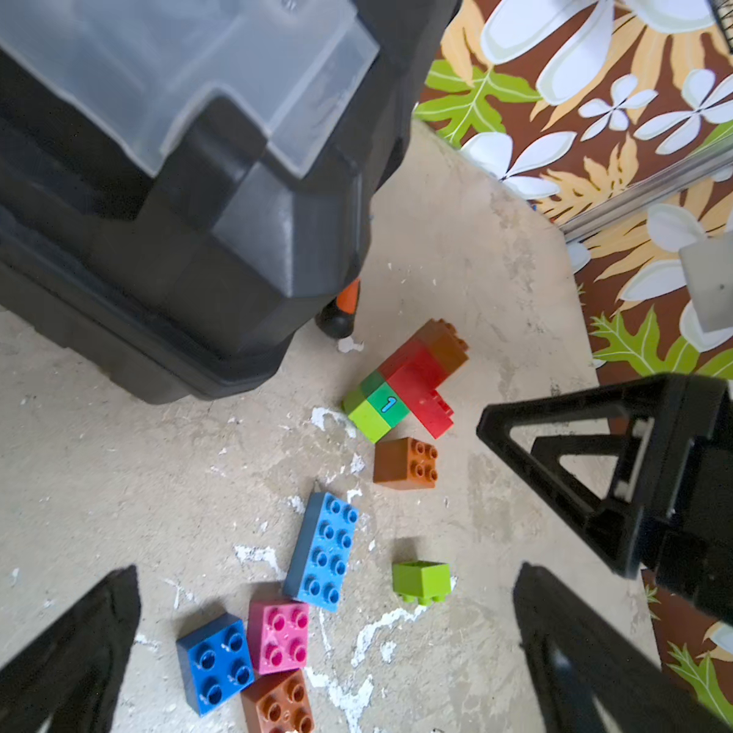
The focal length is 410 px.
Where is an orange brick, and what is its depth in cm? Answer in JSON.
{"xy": [404, 459], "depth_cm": 31.8}
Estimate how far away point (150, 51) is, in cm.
9.3
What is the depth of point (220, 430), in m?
0.271
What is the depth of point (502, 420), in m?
0.189
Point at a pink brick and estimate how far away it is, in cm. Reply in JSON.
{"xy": [278, 622], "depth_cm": 24.0}
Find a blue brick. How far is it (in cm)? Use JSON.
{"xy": [319, 566], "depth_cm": 26.2}
